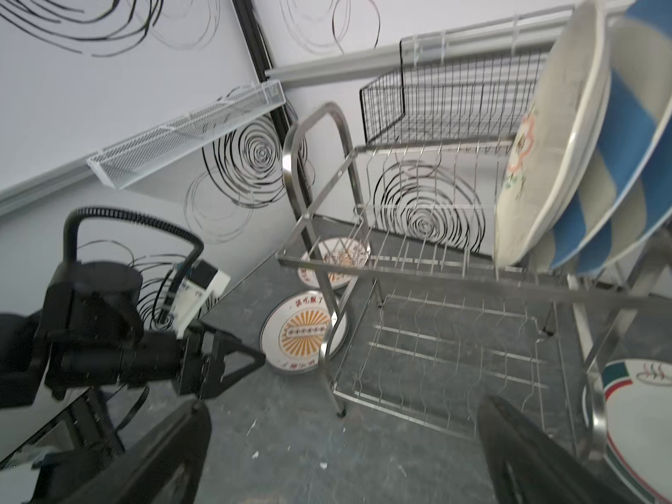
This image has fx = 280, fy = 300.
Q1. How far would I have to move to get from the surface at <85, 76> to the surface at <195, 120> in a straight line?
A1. Approximately 18.7 centimeters.

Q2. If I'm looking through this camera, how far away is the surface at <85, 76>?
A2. Approximately 53.1 centimeters.

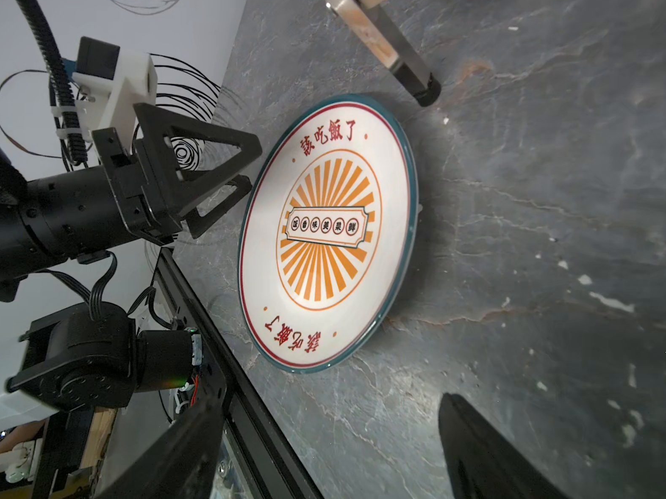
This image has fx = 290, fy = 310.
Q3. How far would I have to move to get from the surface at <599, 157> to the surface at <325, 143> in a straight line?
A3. Approximately 17.5 centimeters.

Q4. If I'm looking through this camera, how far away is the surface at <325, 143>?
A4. Approximately 24.0 centimeters.

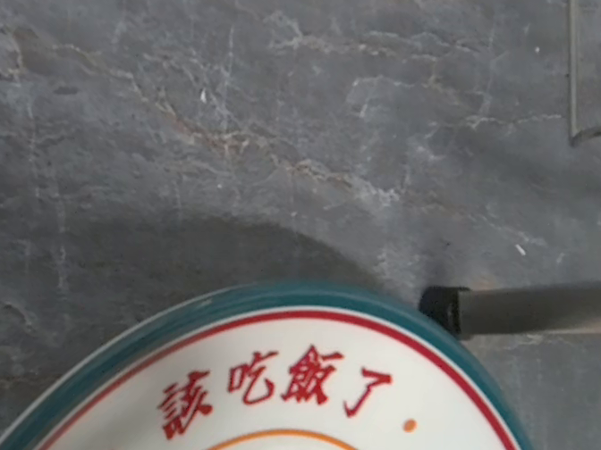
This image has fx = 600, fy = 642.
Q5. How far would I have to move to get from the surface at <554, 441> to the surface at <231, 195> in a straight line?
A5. Approximately 15.7 centimeters.

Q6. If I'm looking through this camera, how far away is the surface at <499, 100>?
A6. Approximately 24.2 centimeters.

